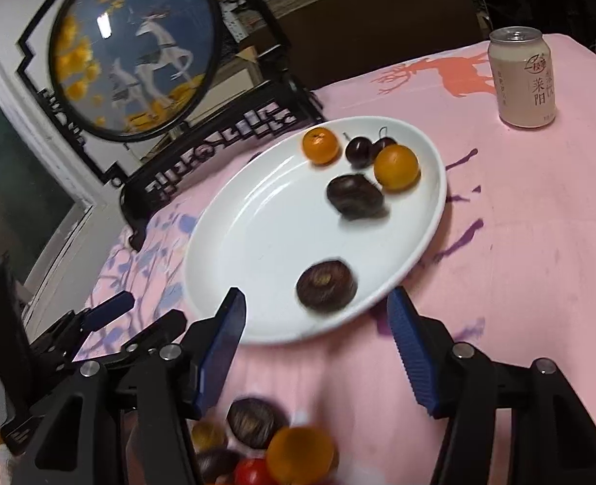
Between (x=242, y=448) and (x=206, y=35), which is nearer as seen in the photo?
(x=242, y=448)

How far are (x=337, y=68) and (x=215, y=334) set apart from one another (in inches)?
43.15

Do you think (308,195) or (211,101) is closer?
(308,195)

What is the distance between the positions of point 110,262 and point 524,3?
1249 mm

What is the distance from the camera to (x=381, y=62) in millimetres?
875

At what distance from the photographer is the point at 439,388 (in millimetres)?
66

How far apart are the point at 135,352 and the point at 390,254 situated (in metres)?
0.178

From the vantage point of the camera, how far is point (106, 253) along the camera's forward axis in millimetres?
1164

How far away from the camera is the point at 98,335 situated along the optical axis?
370mm

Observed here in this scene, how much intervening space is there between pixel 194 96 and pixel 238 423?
1.338ft

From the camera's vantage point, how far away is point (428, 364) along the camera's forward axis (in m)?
0.073

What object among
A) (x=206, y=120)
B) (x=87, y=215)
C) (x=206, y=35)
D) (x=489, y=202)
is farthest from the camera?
(x=87, y=215)

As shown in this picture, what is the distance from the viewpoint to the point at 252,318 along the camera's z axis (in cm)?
23.3

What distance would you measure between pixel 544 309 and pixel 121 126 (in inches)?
21.48

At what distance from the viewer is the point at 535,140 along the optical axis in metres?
0.192

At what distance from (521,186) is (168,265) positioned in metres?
0.397

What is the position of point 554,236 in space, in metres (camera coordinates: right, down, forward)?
(0.167, 0.001, 0.142)

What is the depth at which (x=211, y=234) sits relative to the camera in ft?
1.042

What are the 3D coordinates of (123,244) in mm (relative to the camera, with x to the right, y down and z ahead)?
(-345, 11, 518)

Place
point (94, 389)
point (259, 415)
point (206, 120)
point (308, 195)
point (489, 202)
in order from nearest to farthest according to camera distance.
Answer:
1. point (94, 389)
2. point (259, 415)
3. point (489, 202)
4. point (308, 195)
5. point (206, 120)

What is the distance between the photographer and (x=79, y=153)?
1.345 feet

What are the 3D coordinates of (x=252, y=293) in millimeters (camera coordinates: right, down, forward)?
(-39, 44, 254)

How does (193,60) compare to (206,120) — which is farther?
(206,120)
